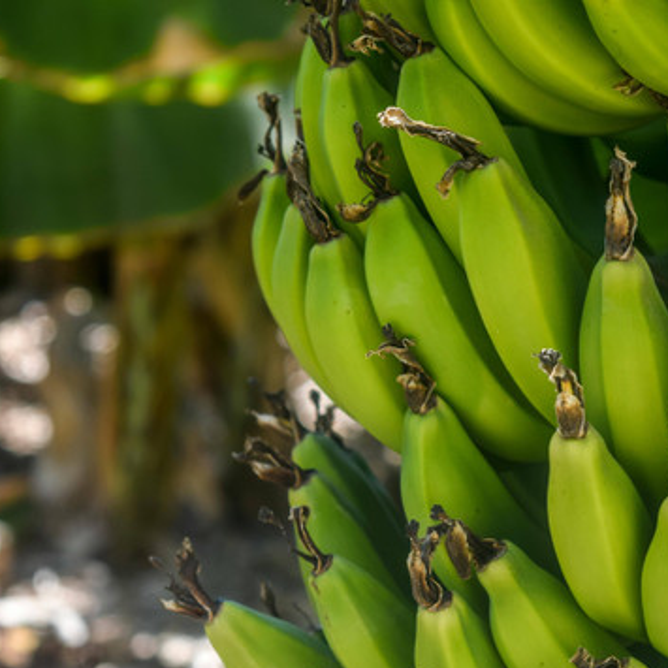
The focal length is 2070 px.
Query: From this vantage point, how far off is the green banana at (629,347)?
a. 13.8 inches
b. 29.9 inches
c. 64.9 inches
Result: b.
